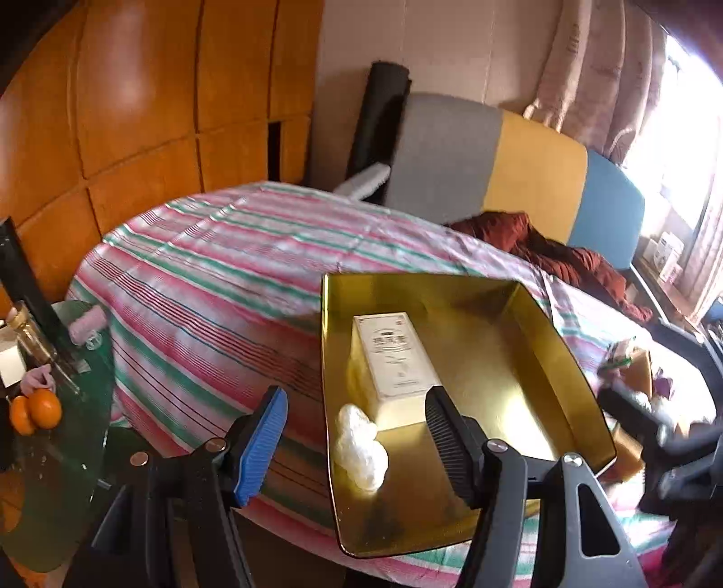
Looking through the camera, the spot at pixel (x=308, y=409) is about 24.3 cm away.
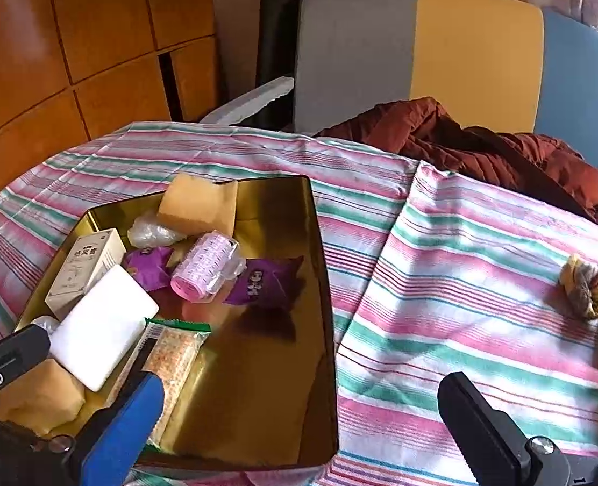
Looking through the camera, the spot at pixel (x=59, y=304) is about 24.9 cm away.
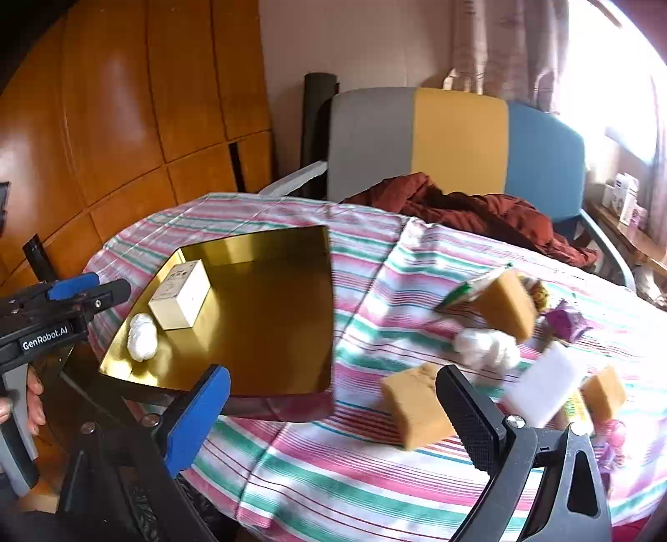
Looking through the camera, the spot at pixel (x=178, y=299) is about 27.3 cm away.
